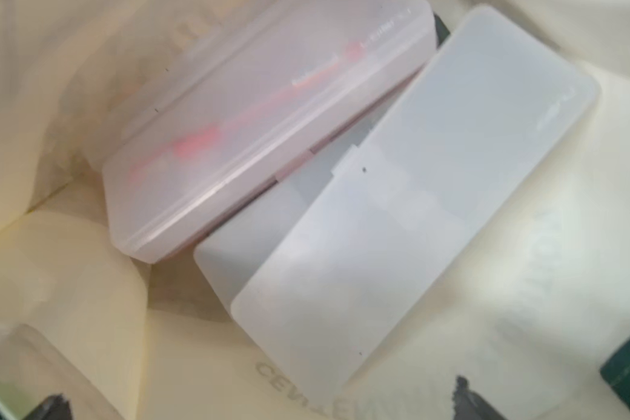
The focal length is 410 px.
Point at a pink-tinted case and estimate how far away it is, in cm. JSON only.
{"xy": [269, 100], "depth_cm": 21.7}
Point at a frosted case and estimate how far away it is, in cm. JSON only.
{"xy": [401, 200], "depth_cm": 20.3}
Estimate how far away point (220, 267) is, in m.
0.24
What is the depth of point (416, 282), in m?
0.20
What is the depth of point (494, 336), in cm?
20.5
